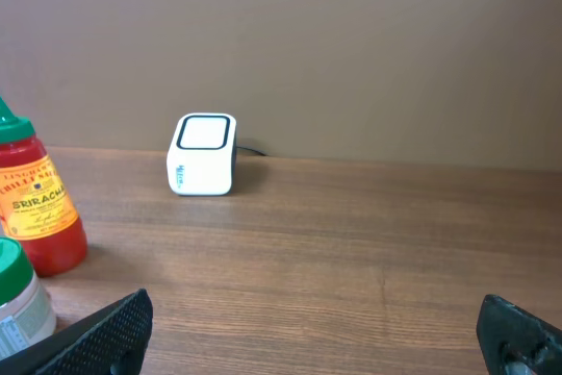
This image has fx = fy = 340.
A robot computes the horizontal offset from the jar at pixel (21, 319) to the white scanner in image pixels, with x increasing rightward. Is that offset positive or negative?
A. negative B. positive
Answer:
B.
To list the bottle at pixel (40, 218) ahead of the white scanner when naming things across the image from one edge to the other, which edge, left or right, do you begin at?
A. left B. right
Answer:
A.
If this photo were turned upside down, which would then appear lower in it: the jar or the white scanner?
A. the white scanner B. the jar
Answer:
A.
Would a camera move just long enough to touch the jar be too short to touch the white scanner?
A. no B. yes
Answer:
B.
